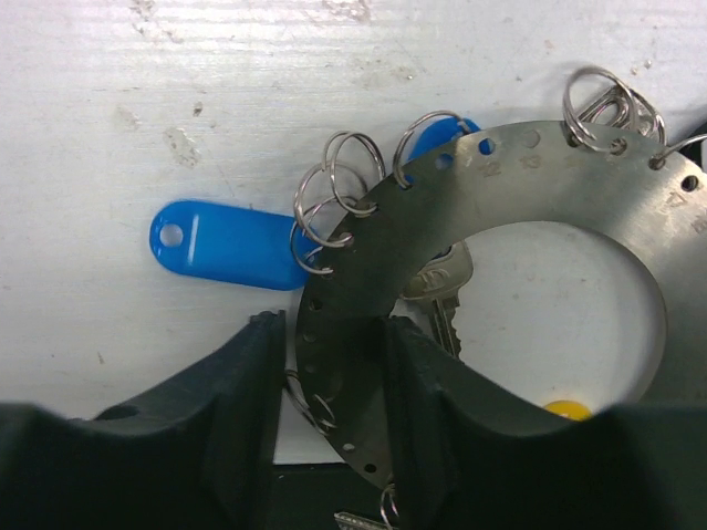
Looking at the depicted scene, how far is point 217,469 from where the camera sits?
68 millimetres

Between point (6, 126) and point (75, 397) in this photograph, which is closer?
point (6, 126)

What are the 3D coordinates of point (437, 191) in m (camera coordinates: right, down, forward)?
(0.023, -0.020, 0.132)

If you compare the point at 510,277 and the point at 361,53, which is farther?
the point at 510,277

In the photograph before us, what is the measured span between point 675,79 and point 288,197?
0.373 feet

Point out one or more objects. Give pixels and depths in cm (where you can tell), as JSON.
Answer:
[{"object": "silver key", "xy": [440, 290], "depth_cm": 14.4}, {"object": "keyring", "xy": [541, 176]}, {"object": "blue plastic tag", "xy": [226, 242], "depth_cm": 13.6}]

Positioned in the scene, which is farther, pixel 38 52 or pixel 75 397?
pixel 75 397

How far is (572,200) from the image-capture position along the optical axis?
0.443 feet

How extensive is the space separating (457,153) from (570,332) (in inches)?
2.87

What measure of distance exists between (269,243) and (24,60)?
80 millimetres

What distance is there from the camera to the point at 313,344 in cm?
14.5

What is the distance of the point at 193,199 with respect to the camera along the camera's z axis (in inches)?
5.40

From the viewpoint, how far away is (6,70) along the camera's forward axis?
0.12m

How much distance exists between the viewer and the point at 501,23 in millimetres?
128

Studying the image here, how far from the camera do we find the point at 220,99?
0.13 metres

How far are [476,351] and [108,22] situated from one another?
142 mm

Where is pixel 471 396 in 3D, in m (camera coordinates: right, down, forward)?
(0.020, 0.023, 0.083)

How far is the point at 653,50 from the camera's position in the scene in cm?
13.2
